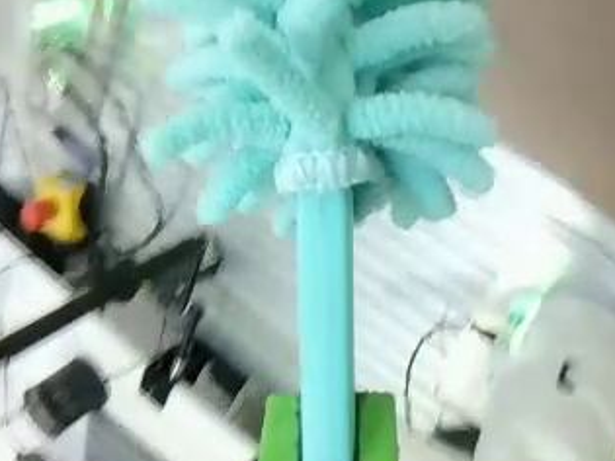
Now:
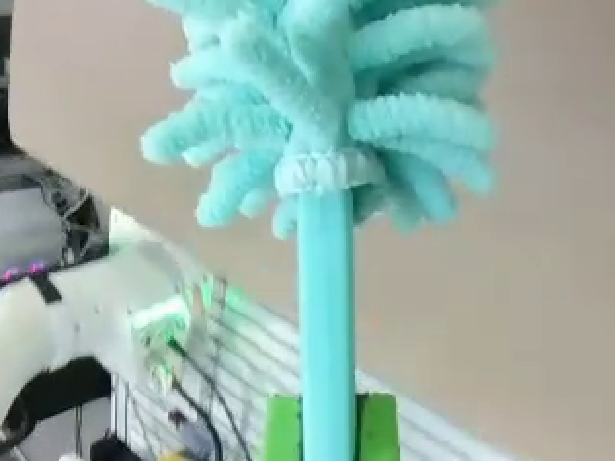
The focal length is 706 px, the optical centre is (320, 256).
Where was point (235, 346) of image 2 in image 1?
[130, 55]
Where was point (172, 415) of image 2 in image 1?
[57, 131]
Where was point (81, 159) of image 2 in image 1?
out of view
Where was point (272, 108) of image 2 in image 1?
moved
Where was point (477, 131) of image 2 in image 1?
moved
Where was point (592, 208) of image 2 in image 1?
out of view
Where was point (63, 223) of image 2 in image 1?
out of view
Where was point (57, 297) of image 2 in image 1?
out of view
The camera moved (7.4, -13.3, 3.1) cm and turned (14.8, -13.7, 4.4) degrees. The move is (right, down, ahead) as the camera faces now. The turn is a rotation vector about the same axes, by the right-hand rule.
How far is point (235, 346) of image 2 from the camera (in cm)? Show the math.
Match in image 1: (130, 55)
Lens distortion: too large to triangulate
Depth ≈ 89.2 cm
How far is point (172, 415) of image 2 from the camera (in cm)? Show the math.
Match in image 1: (57, 131)
Lens distortion: too large to triangulate
Depth ≈ 101.1 cm
